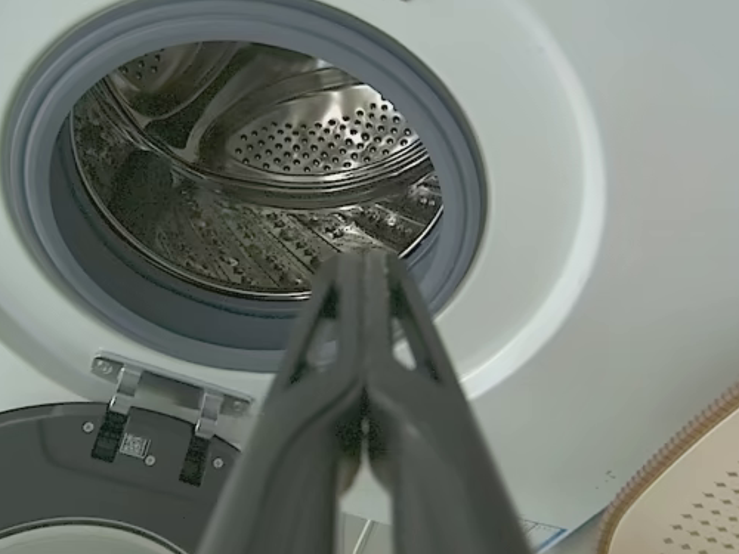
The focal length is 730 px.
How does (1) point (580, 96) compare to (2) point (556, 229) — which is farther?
(2) point (556, 229)

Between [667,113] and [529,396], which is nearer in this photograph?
[667,113]

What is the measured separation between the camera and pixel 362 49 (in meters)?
0.437

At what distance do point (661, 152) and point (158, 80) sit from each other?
0.611m

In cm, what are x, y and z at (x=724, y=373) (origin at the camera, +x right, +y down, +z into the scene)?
(29.5, 7.9, 61.8)

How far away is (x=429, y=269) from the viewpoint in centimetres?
56.1

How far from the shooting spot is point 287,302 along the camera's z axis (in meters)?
0.688

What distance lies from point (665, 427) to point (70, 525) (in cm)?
51.0

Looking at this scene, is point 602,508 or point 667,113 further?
point 602,508

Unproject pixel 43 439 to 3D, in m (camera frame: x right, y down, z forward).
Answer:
(-0.262, 0.130, 0.586)

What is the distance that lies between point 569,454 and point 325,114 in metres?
0.470

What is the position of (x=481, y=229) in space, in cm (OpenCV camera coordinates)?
(8.0, -3.5, 53.7)

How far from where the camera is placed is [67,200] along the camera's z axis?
21.67 inches

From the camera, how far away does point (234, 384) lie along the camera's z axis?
0.662 meters

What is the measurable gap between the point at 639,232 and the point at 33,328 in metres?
0.489

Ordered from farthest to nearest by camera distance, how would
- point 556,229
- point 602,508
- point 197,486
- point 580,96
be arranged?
point 602,508
point 197,486
point 556,229
point 580,96

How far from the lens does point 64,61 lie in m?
0.440

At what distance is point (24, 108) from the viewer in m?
0.462

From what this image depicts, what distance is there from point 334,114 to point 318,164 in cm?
7.5

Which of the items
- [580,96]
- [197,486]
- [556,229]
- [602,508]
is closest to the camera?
[580,96]

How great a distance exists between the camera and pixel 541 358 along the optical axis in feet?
1.982

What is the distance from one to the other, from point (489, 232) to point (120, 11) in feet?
0.952

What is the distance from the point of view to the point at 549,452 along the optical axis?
0.697 metres
